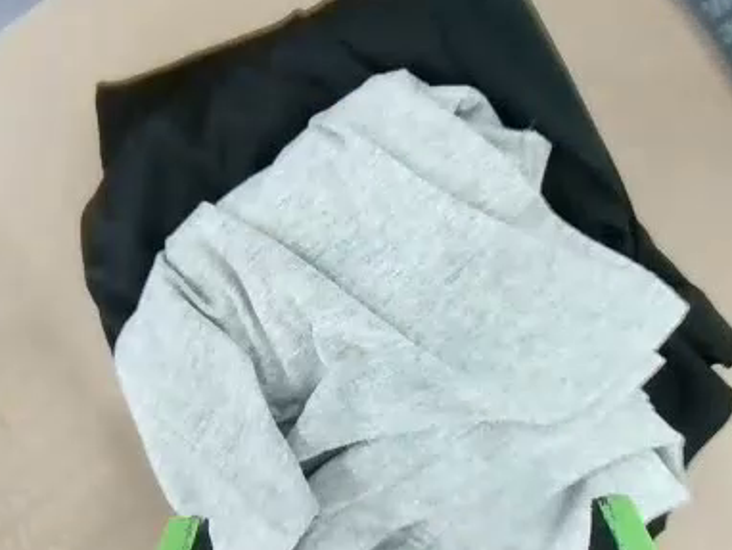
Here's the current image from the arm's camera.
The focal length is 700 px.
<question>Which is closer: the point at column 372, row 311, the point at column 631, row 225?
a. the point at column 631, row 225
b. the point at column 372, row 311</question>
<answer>b</answer>
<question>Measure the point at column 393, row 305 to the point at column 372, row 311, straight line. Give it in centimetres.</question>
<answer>0.7 centimetres</answer>
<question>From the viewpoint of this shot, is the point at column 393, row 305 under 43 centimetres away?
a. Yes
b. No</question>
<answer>a</answer>
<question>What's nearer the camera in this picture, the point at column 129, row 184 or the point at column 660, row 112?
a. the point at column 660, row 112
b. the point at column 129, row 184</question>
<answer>b</answer>
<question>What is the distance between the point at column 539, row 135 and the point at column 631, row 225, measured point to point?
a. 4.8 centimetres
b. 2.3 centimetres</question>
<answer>a</answer>
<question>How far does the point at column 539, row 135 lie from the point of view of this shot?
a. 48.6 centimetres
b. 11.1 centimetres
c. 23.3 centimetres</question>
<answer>c</answer>
